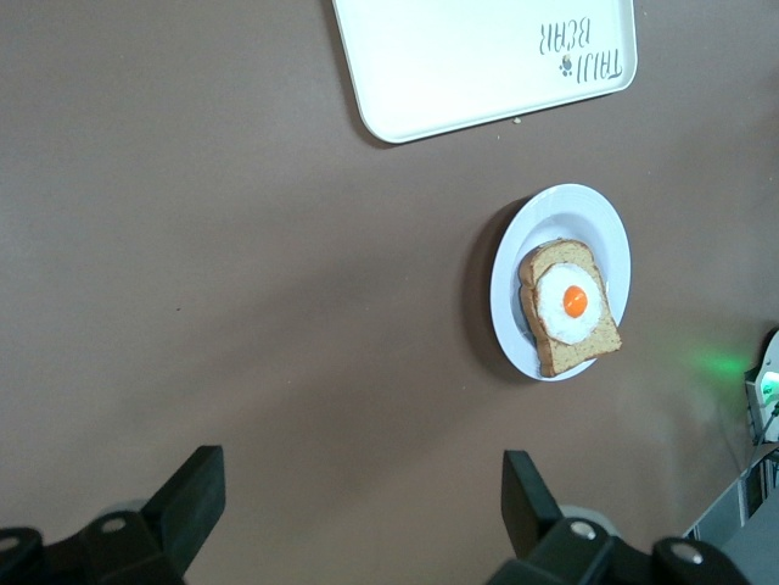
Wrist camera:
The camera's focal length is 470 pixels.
Operator: Please find the distance between the pale plate at (505, 306) and the gripper's fingertips. (in centimetres) No need to be exact. Answer in JSON.
Robot: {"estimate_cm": 35}
Operator: sideways and vertical correction to aim the gripper at the fried egg at (571, 306), in centimetres? No need to be exact. Answer in JSON. Positive means right and down.
Robot: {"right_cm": 20, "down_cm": -2}
Operator: Is the cream bear-printed tray at (463, 62) within a radius of 66 cm around the gripper fingertips? Answer in JSON.
Robot: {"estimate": true}
